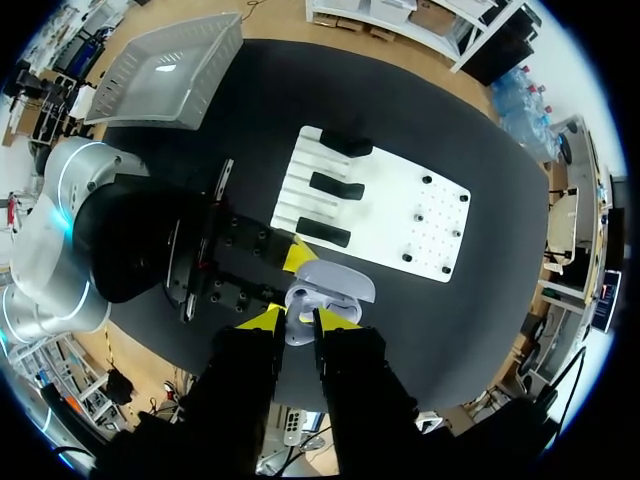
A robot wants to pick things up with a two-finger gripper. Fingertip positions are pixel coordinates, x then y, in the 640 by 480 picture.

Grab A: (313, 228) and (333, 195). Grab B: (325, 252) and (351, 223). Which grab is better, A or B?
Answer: B

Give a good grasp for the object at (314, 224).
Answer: [[316, 246], [326, 215]]

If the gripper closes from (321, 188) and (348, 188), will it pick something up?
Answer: No

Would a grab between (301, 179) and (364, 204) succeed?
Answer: Yes

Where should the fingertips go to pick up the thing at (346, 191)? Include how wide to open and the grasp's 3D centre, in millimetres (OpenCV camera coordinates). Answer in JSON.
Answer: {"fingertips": [[330, 203], [338, 173]], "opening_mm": 42, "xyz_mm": [36, -59, 271]}

